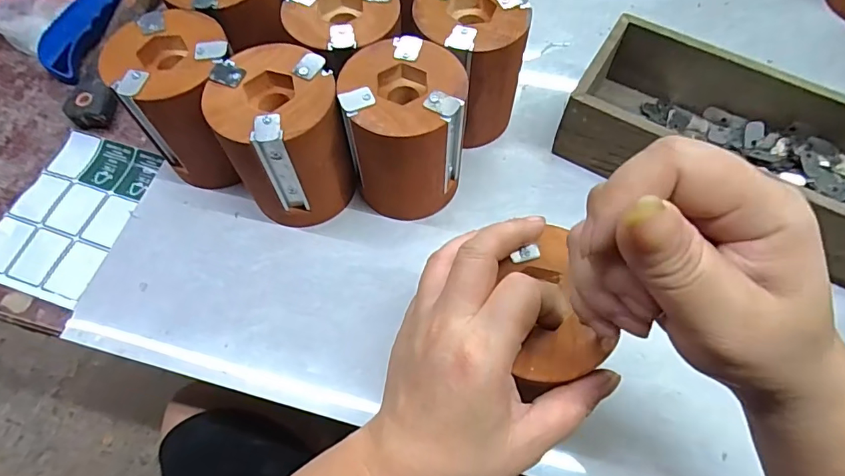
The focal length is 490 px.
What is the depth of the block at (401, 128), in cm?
34.2
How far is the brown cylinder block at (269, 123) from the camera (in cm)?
33.8
